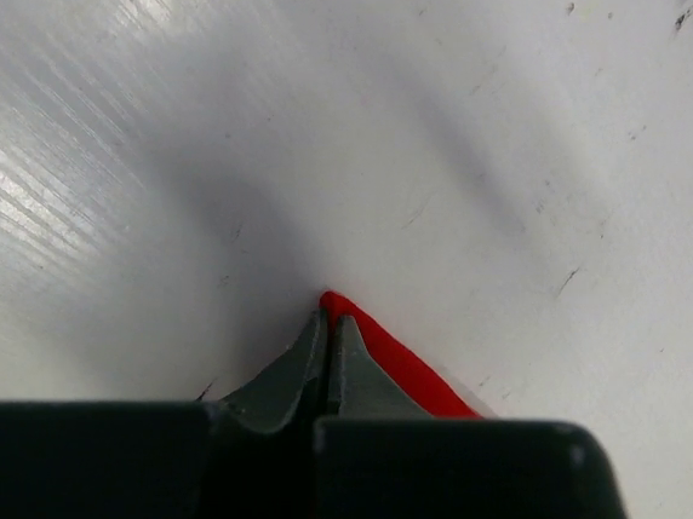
How much distance separates the camera from the point at 563,241 (inches)? Just the number.

7.0

How far away from the viewer does the point at 124,467 sit (inches)? Just the number.

1.2

Is the point at 47,33 further back in the scene than the point at 579,480? Answer yes or no.

yes

What's the z-distance of the point at 336,243 from the camera (inches)? Just the number.

5.8

Can you tell how far the point at 470,456 is from the camera (inches)? Just the number.

1.2

